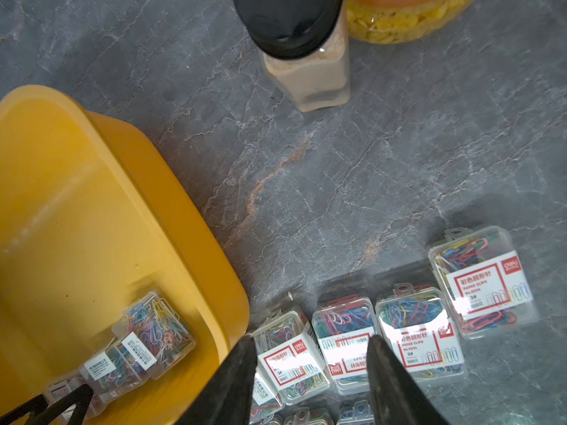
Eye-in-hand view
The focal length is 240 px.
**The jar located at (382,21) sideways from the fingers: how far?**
right by 43mm

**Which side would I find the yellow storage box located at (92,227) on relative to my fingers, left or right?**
left

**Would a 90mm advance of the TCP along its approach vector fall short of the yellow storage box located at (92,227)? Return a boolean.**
true

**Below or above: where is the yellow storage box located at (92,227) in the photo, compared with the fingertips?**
above

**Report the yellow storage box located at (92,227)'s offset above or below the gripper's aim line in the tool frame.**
down by 37mm

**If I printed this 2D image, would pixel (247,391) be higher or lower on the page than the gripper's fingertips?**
lower

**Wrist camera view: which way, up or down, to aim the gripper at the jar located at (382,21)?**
up

